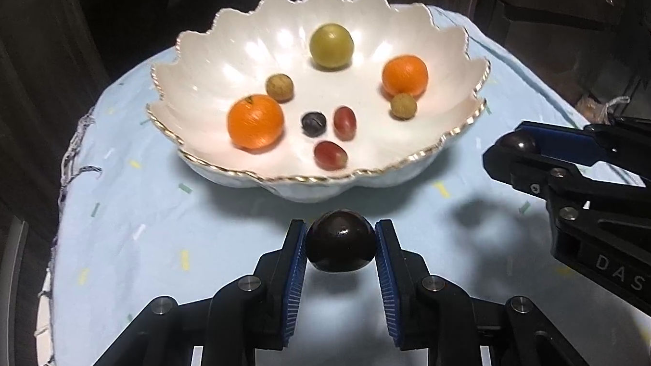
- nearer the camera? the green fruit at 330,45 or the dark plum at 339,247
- the dark plum
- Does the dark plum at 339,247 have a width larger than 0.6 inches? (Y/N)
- Y
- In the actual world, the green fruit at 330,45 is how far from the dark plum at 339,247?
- 8.9 inches
